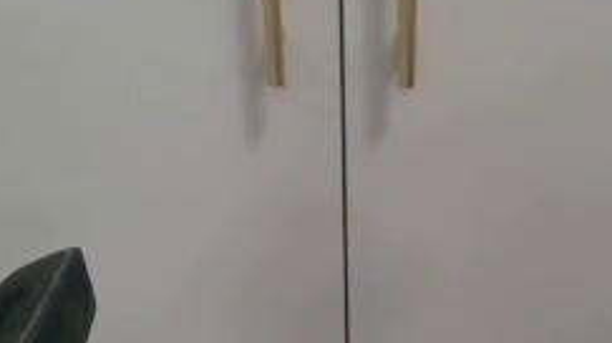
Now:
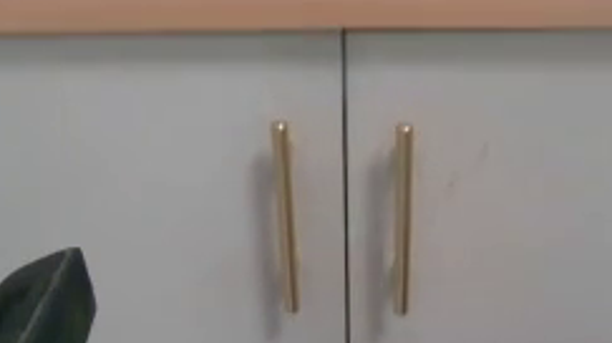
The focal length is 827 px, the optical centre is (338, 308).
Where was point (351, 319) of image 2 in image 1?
[348, 109]
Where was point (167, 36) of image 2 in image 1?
out of view
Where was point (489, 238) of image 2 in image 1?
out of view
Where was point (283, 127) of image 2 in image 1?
out of view
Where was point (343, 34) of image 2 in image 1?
out of view
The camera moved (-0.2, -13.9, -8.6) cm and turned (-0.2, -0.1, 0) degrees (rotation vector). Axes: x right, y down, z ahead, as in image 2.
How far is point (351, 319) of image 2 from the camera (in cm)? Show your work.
Same point in image 1: (348, 109)
Lens distortion: small
Corrected for the turn = (348, 109) rotated by (0.2, 0.1, 0) degrees = (349, 106)
Parallax in y = 106 - 319 = -213 px
Pixels from centre = 106 - 308 = -202 px
Depth = (focal length * move down - pixels from centre * move ahead) / parallax = (827 * (-13.9) - (-202) * (-8.6)) / (-213) = (-11495.3 - 1737.2) / (-213) = -13232.5 / (-213) = 62.1 cm
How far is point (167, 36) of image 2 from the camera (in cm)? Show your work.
Same point in image 1: out of view, so can't triangulate
Depth by eye: about 50.0 cm
